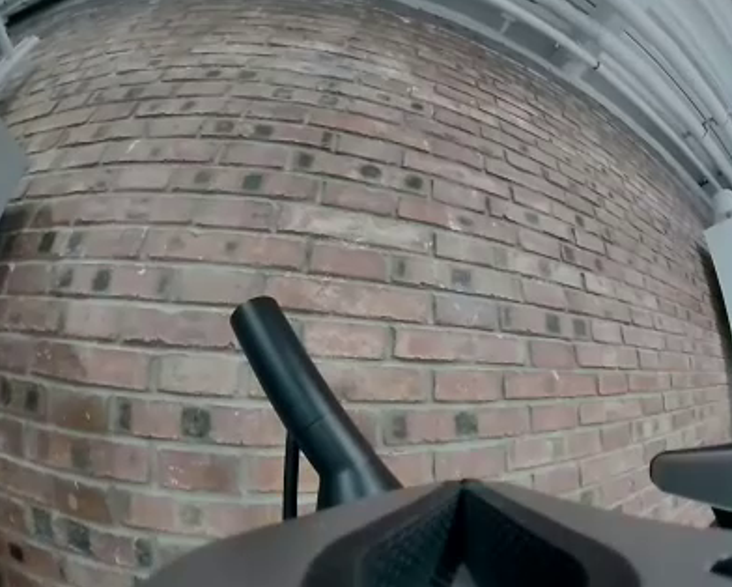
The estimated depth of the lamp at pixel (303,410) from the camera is twenty centimetres.
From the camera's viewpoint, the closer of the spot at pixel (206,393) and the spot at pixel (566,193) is the spot at pixel (206,393).
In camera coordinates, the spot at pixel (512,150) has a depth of sixty-one centimetres.
